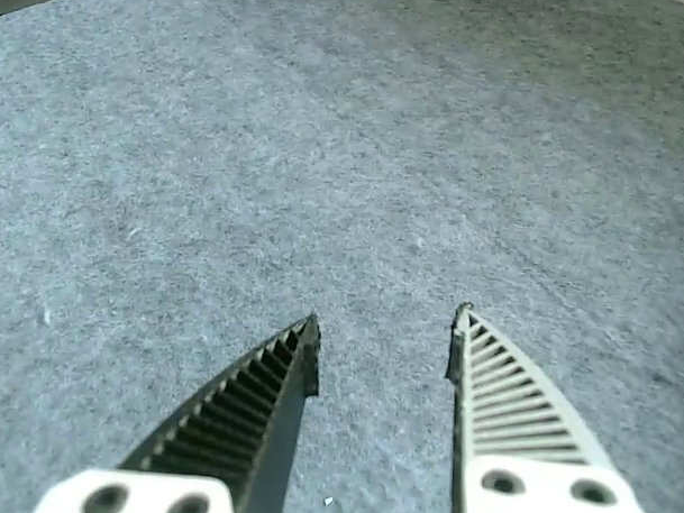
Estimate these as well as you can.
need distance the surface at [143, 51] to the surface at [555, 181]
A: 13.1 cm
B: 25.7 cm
B
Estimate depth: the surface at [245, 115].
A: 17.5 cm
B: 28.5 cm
B
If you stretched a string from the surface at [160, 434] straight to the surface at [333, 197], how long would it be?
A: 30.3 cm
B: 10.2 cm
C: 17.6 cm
C
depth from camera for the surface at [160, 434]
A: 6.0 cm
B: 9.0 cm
B
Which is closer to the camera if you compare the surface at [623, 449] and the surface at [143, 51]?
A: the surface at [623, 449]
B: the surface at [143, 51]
A
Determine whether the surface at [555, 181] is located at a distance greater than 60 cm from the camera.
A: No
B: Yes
A
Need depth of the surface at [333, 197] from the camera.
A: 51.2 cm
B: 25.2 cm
B
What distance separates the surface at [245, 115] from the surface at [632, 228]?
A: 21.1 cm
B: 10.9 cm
A
